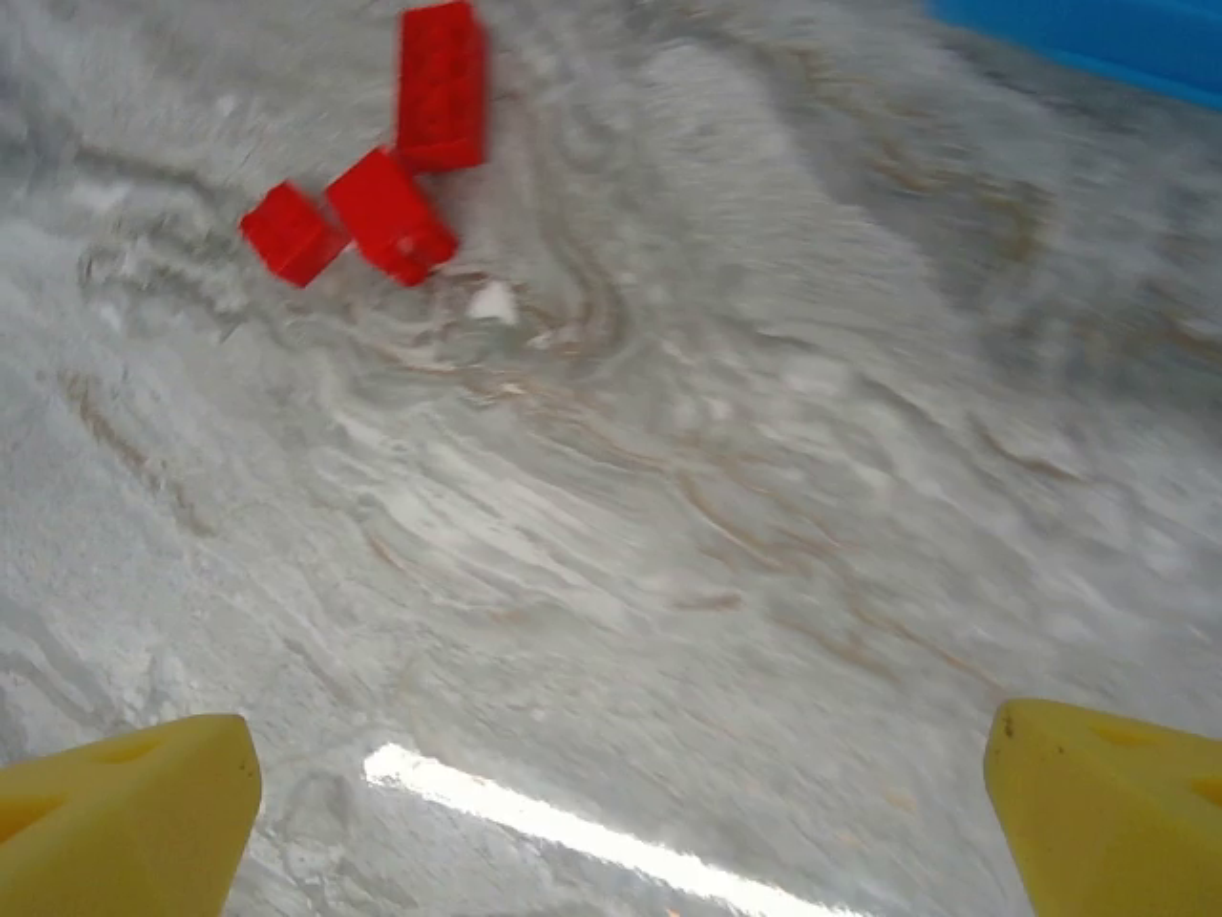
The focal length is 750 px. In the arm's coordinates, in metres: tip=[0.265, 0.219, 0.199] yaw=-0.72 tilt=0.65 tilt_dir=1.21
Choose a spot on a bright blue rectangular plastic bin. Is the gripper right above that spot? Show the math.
Bright blue rectangular plastic bin: at (1159, 46)
Spot straight below the gripper: (752, 634)
Gap right in the picture ≈ 0.133 m
Gap up in the picture ≈ 0.174 m
Picture right, in the arm's axes = (cos(yaw), sin(yaw)) = (cos(-0.72), sin(-0.72)) = (0.752, -0.659)
Picture up, in the arm's axes = (-sin(yaw), cos(yaw)) = (0.659, 0.752)
Move = gap right * picture right + gap up * picture up = 0.133 * (0.752, -0.659) + 0.174 * (0.659, 0.752) = (0.215, 0.043) m
Goal = tip + move = (0.265, 0.219) + (0.215, 0.043) = (0.480, 0.262) m
Distance to move = sqrt(0.215^2 + 0.043^2) = 0.219 m
Lined up (within 0.02 m)? 0.219 >= 0.02, so no
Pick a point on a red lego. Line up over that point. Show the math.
Red lego: at (443, 67)
Spot straight below the gripper: (752, 634)
Gap right in the picture ≈ -0.111 m
Gap up in the picture ≈ 0.228 m
Picture right, in the arm's axes = (cos(yaw), sin(yaw)) = (cos(-0.72), sin(-0.72)) = (0.752, -0.659)
Picture up, in the arm's axes = (-sin(yaw), cos(yaw)) = (0.659, 0.752)
Move = gap right * picture right + gap up * picture up = -0.111 * (0.752, -0.659) + 0.228 * (0.659, 0.752) = (0.067, 0.245) m
Goal = tip + move = (0.265, 0.219) + (0.067, 0.245) = (0.332, 0.464) m
Distance to move = sqrt(0.067^2 + 0.245^2) = 0.254 m
Lined up before the move (within 0.02 m)? 0.254 >= 0.02, so no
